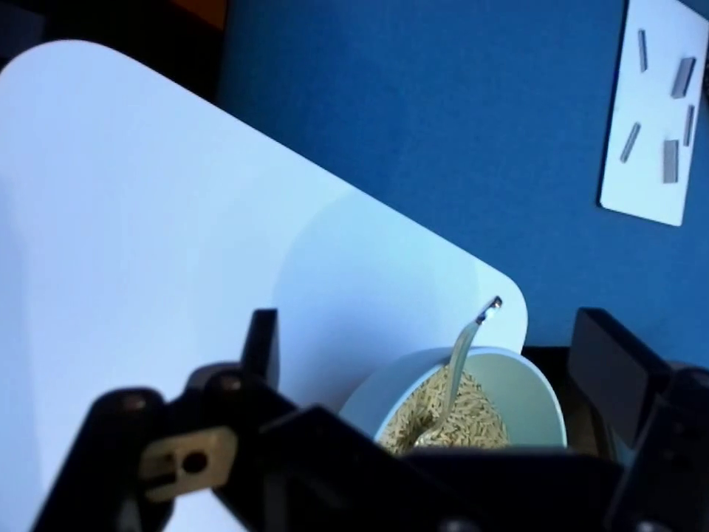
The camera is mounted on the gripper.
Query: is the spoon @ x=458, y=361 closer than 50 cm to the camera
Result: yes
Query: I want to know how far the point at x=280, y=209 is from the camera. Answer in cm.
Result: 28.9
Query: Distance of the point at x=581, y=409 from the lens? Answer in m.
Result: 0.989
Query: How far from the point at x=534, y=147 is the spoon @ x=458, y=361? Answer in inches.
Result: 19.1
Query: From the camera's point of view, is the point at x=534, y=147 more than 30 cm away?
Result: yes
